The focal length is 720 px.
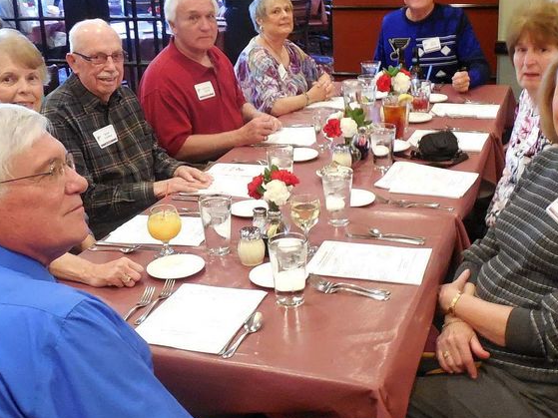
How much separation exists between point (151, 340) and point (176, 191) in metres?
1.07

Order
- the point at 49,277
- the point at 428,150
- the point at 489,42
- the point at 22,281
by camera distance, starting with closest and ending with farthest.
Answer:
the point at 22,281 → the point at 49,277 → the point at 428,150 → the point at 489,42

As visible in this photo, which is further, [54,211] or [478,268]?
[478,268]

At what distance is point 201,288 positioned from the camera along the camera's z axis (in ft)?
5.70

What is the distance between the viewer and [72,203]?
1.31m

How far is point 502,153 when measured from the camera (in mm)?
3481

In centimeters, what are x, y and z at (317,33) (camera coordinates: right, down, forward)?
(53, -239, 986)

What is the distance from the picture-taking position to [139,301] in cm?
169

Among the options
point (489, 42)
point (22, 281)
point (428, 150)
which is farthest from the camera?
point (489, 42)

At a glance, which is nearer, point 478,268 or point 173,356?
point 173,356

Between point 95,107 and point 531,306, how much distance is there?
5.98 feet

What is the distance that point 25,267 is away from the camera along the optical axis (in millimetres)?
1213

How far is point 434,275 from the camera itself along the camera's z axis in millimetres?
1839

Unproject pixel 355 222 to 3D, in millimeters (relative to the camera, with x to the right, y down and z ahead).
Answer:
(228, 42, 2127)

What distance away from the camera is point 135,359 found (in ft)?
3.68

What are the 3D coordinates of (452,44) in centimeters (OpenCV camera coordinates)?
(109, -103, 454)

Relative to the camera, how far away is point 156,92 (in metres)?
3.34

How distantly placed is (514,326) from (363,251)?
16.8 inches

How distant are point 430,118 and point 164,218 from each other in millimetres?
1907

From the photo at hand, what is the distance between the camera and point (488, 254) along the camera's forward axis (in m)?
2.08

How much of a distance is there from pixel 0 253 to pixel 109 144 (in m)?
1.72

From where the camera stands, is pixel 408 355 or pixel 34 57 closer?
pixel 408 355

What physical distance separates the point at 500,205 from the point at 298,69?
1.87 m
